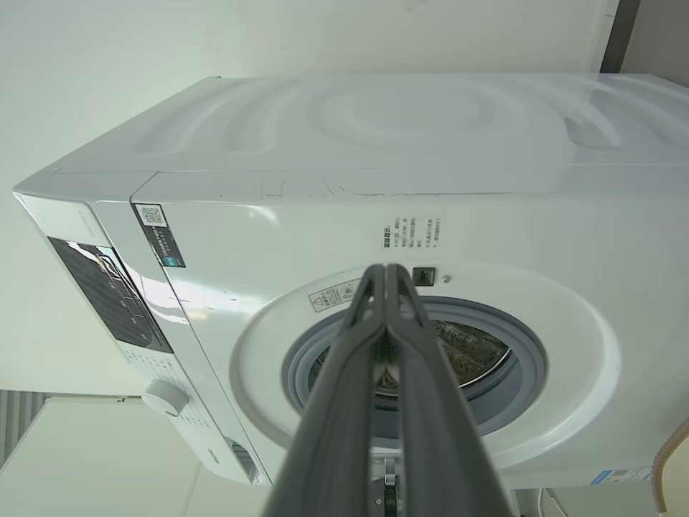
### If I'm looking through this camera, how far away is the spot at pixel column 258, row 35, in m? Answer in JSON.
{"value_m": 0.756}

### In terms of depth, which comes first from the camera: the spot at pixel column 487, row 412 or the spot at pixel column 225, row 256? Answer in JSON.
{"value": "spot at pixel column 225, row 256"}

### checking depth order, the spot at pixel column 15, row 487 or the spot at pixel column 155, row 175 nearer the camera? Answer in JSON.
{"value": "spot at pixel column 155, row 175"}

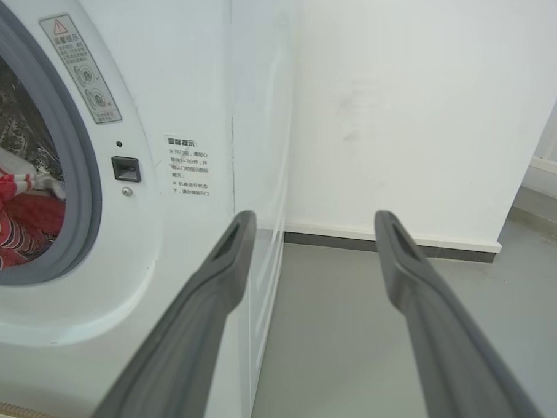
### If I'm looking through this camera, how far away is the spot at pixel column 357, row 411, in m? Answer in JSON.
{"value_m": 0.551}

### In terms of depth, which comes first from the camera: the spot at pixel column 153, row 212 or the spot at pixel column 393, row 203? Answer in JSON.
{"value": "spot at pixel column 153, row 212"}

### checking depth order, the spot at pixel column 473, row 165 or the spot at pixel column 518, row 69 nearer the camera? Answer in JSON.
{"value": "spot at pixel column 518, row 69"}

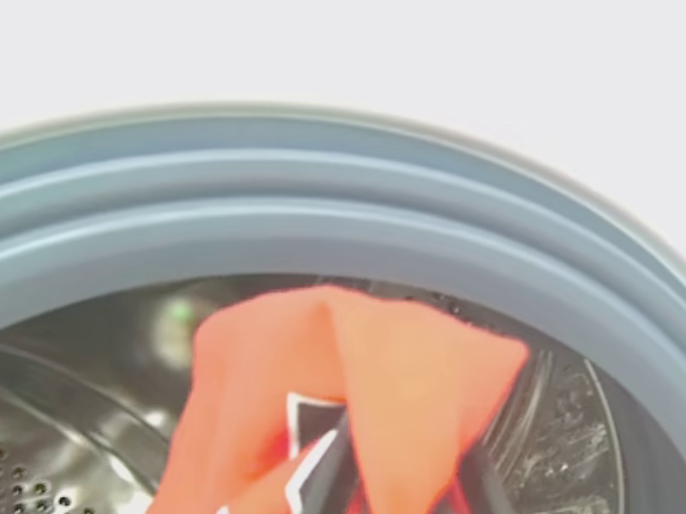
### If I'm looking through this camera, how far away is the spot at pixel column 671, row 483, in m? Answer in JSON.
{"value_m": 0.248}

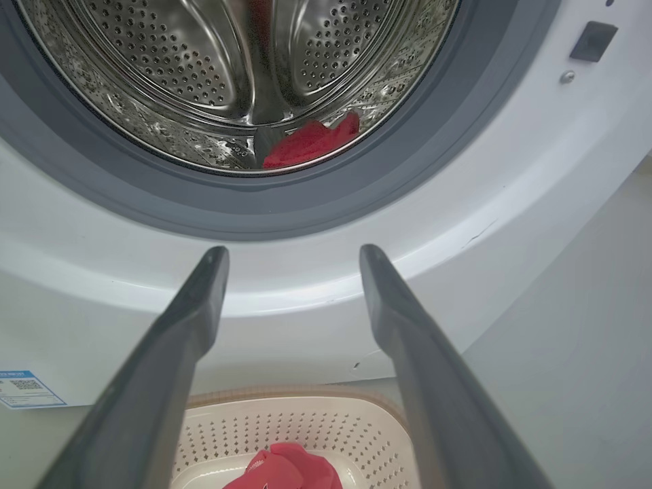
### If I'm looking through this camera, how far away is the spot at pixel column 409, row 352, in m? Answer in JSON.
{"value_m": 0.076}

